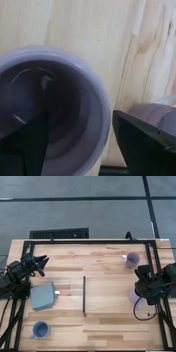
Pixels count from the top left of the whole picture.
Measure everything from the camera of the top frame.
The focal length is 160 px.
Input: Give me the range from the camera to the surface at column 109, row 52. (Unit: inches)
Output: about 8.1 in
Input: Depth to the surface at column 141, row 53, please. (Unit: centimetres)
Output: about 39.8 cm
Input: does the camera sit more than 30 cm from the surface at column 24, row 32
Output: no
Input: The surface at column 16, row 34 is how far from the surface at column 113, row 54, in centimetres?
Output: about 11.9 cm
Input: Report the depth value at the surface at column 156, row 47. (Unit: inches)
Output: about 16.2 in
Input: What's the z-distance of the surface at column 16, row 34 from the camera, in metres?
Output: about 0.164 m
